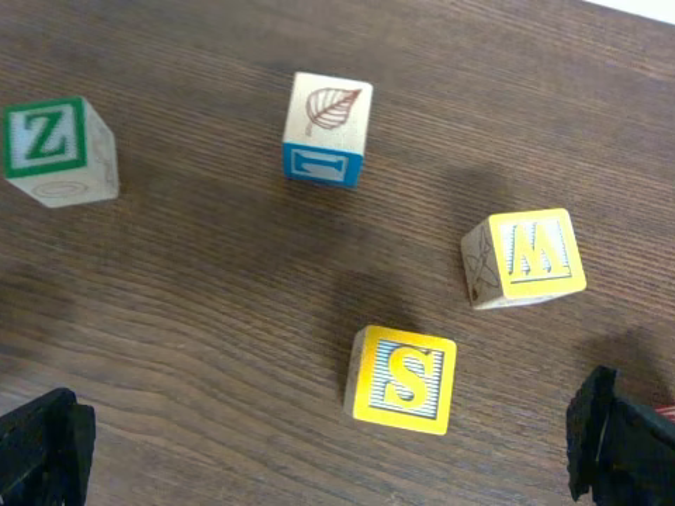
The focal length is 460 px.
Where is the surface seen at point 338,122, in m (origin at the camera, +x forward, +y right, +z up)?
(0.172, 0.000, 0.049)

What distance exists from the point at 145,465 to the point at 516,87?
22.9 cm

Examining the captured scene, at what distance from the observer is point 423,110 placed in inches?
8.40

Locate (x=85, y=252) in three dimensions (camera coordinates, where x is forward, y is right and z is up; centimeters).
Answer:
(18.2, -10.5, 0.0)

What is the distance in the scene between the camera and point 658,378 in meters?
0.19

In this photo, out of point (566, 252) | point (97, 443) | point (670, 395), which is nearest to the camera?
point (97, 443)

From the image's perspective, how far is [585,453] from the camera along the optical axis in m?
0.08

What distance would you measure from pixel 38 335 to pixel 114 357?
32 mm

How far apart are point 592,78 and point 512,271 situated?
127 mm

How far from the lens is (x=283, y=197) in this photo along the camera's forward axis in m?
0.20

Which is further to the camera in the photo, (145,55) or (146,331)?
(145,55)

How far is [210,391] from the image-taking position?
173mm

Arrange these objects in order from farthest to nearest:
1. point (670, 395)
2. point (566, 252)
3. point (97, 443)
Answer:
point (670, 395)
point (566, 252)
point (97, 443)

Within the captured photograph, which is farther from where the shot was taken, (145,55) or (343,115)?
(145,55)

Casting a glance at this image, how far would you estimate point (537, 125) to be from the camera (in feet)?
0.71

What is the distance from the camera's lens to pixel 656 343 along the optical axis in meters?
0.19

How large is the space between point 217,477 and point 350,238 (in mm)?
106

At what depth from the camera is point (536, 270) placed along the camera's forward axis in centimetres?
16.4

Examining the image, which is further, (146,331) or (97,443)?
(146,331)

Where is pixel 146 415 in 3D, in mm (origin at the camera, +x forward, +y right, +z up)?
(168, -72, -62)

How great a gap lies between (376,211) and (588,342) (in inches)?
4.00

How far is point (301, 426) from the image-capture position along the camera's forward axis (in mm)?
173

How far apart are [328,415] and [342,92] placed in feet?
0.41
